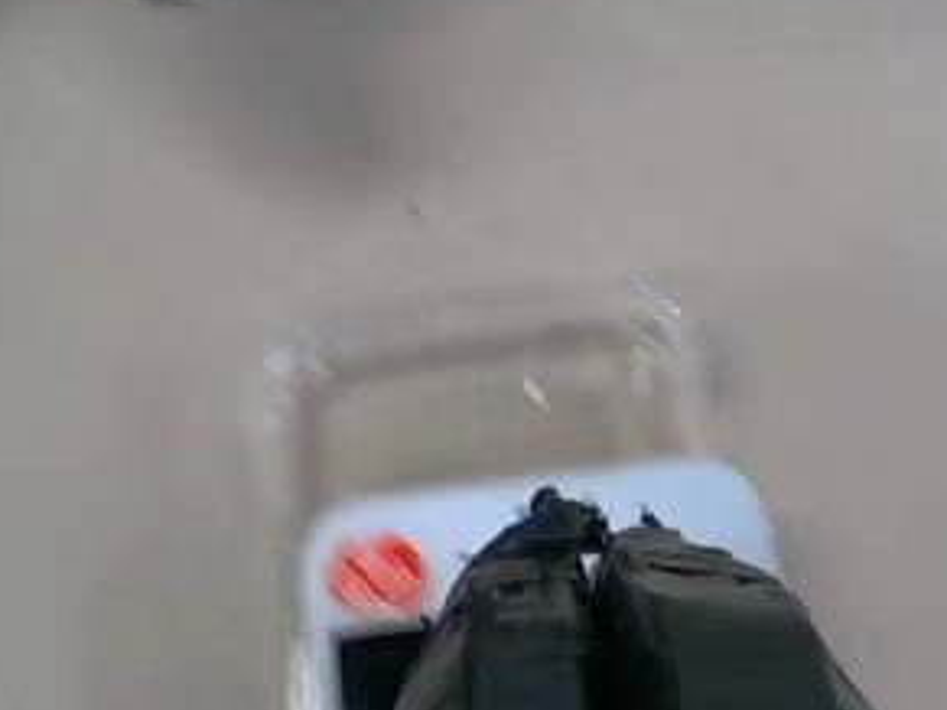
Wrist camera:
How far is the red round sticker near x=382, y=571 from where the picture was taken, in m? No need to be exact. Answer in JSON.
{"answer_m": 0.15}

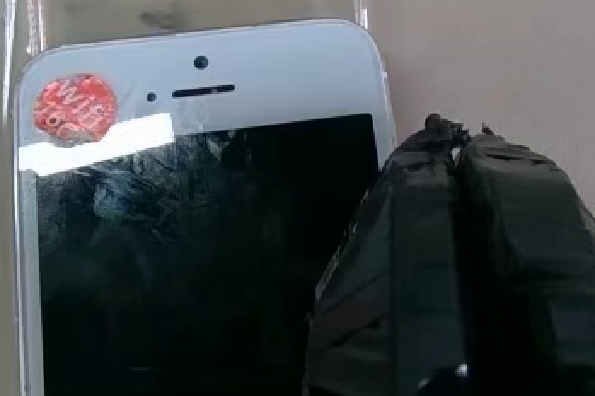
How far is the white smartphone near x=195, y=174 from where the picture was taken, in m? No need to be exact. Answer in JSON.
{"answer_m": 0.10}

